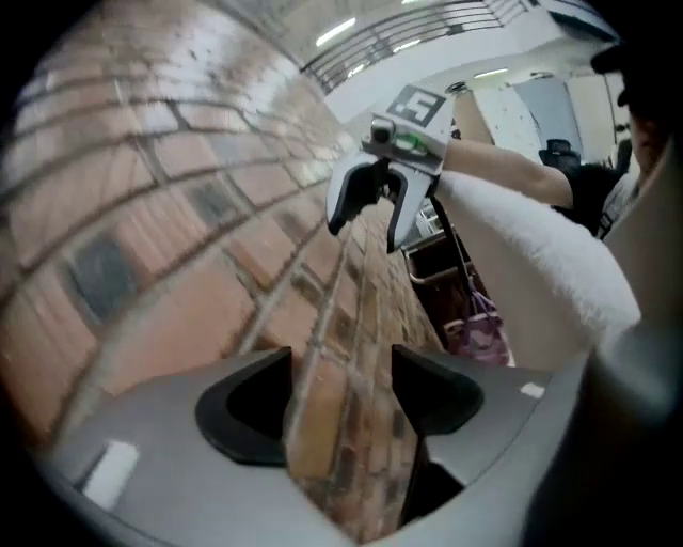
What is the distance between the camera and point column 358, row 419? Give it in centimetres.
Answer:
14.0 cm
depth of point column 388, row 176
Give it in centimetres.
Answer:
17.3 cm
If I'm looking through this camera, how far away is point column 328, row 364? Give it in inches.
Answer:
5.7 in
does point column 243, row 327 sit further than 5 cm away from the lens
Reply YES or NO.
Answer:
YES
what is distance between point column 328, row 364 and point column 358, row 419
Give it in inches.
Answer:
3.0 in
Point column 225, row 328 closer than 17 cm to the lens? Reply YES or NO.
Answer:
YES
